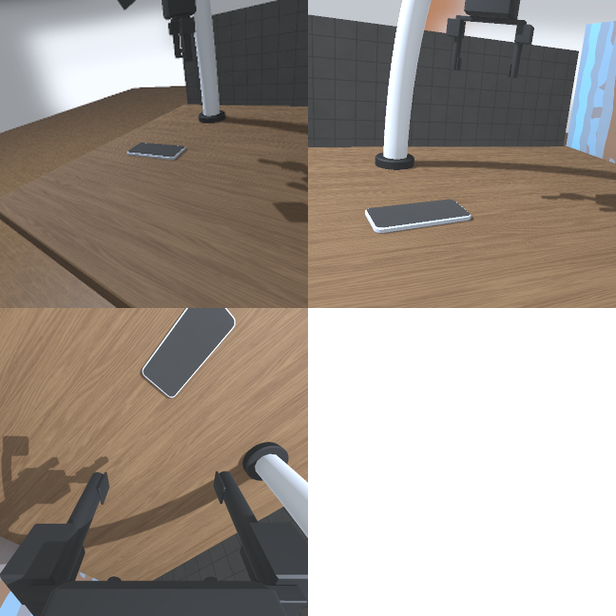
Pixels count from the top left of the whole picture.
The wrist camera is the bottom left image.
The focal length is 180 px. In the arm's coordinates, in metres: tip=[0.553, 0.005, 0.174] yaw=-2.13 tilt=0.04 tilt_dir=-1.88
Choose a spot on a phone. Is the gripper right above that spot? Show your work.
Phone: pixel (189, 342)
Where the gripper would land: (155, 404)
Offset right in the picture ≈ 0.056 m
Offset up in the picture ≈ 0.100 m
Picture right, in the arm's axes = (cos(yaw), sin(yaw)) = (cos(-2.13), sin(-2.13)) = (-0.531, -0.848)
Picture up, in the arm's axes = (-sin(yaw), cos(yaw)) = (0.848, -0.531)
Move = offset right × picture right + offset up × picture up = 0.056 × (-0.531, -0.848) + 0.100 × (0.848, -0.531) = (0.055, -0.101) m
Target = tip + move = (0.553, 0.005) + (0.055, -0.101) = (0.608, -0.096) m
Length of the move = √(0.055² + (-0.101)²) = 0.115 m
Lined up (within 0.02 m)? 0.115 ≥ 0.02, so no
